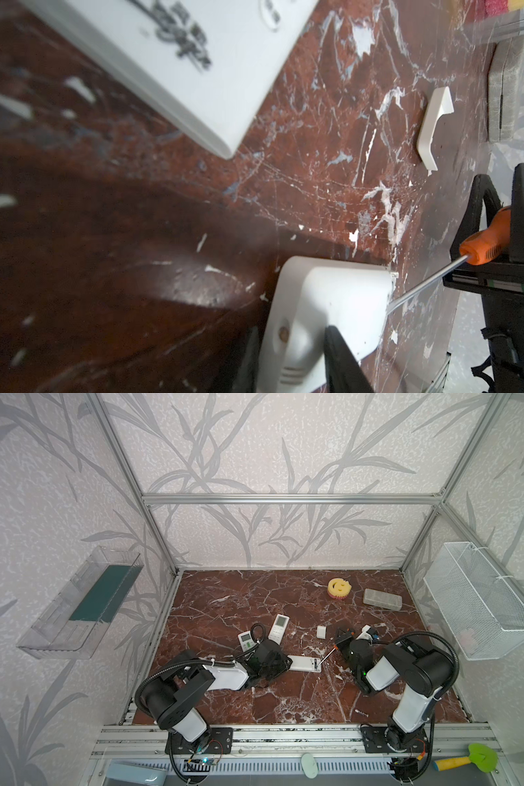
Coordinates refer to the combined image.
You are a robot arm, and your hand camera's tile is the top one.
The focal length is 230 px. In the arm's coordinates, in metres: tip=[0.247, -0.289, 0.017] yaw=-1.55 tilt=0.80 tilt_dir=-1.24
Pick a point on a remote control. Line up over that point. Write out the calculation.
Remote control: at (339, 302)
Going straight down, the gripper lands at: (287, 342)
Gap right in the picture ≈ 0.024 m
Gap up in the picture ≈ 0.008 m
Picture right, in the arm's axes = (cos(yaw), sin(yaw)) = (cos(-1.55), sin(-1.55)) = (0.021, -1.000)
Picture up, in the arm's axes = (-sin(yaw), cos(yaw)) = (1.000, 0.021)
Move = gap right × picture right + gap up × picture up = 0.024 × (0.021, -1.000) + 0.008 × (1.000, 0.021) = (0.009, -0.024) m
Goal = tip + move = (0.247, -0.289) + (0.009, -0.024) = (0.256, -0.313) m
Length of the move = √(0.009² + (-0.024)²) = 0.026 m
Lined up before moving (within 0.02 m)? 0.026 ≥ 0.02, so no
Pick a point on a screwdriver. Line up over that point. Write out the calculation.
Screwdriver: at (485, 243)
Going straight down, the gripper lands at: (287, 342)
Gap right in the picture ≈ 0.196 m
Gap up in the picture ≈ -0.005 m, ignoring height (the point only appears above the landing spot because of the viewpoint)
Picture right, in the arm's axes = (cos(yaw), sin(yaw)) = (cos(-1.55), sin(-1.55)) = (0.021, -1.000)
Picture up, in the arm's axes = (-sin(yaw), cos(yaw)) = (1.000, 0.021)
Move = gap right × picture right + gap up × picture up = 0.196 × (0.021, -1.000) + (-0.005) × (1.000, 0.021) = (-0.001, -0.196) m
Goal = tip + move = (0.247, -0.289) + (-0.001, -0.196) = (0.246, -0.485) m
Length of the move = √((-0.001)² + (-0.196)²) = 0.196 m
Lined up before moving (within 0.02 m)? 0.196 ≥ 0.02, so no
